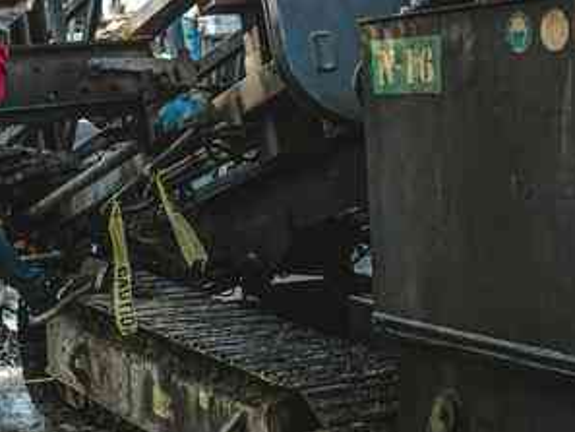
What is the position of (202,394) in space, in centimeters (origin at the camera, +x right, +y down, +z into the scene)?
(-29, 61, 506)

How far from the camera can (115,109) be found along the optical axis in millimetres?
5581

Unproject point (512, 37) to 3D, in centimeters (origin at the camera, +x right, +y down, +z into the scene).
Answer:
(50, -40, 329)

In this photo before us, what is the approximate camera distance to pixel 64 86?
550 centimetres

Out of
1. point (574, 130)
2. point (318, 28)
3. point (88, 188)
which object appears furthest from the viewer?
point (88, 188)

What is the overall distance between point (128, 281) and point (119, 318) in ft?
0.51

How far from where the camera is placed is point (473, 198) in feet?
11.3

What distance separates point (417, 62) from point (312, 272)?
280 centimetres

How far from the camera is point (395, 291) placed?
3797 millimetres

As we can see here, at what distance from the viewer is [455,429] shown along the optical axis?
146 inches

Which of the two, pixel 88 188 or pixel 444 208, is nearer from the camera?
pixel 444 208

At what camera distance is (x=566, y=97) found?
313cm

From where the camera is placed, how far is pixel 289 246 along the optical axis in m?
5.57

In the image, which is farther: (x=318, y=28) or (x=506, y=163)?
(x=318, y=28)

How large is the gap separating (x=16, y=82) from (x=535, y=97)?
2.70m

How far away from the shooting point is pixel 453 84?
11.4ft

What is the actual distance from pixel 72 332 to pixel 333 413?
2.28 meters

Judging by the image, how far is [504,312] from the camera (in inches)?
133

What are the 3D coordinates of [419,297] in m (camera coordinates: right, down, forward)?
(0.32, 0.20, 3.70)

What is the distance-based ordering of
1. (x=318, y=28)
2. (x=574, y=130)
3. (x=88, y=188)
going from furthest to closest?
(x=88, y=188)
(x=318, y=28)
(x=574, y=130)

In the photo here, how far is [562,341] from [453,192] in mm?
476

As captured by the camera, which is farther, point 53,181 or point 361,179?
point 53,181

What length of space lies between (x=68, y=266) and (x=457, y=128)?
3.33 m
